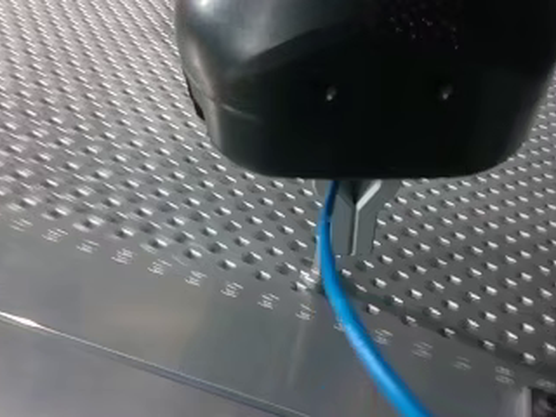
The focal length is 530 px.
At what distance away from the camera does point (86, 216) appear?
0.987 feet

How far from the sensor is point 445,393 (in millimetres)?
233

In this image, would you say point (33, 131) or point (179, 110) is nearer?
point (33, 131)

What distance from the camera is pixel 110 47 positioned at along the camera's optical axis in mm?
471

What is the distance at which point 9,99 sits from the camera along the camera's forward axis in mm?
387

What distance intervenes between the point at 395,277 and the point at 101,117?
234 mm

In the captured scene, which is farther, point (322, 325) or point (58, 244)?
point (58, 244)

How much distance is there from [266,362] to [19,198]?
0.172 meters

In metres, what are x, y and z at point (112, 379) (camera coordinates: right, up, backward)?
(-0.069, -0.072, -0.224)

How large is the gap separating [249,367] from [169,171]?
0.153 m

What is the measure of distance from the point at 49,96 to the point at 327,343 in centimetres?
28.1

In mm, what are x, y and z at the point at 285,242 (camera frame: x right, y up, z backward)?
(4, -19, -300)

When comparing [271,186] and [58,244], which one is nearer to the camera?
[58,244]

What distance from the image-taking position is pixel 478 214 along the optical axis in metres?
0.341

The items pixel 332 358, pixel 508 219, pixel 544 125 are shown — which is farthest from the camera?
pixel 544 125

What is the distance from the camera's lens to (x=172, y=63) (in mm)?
461

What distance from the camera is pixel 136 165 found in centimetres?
34.2

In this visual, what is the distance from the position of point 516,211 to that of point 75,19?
1.383ft

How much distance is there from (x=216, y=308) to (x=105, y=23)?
359 mm

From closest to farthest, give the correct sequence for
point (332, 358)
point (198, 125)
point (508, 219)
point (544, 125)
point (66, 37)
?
point (332, 358) < point (508, 219) < point (198, 125) < point (544, 125) < point (66, 37)

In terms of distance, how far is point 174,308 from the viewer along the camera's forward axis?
0.841 ft

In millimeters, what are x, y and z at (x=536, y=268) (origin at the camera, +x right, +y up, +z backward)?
(153, -36, -305)

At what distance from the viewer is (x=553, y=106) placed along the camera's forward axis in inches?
18.92
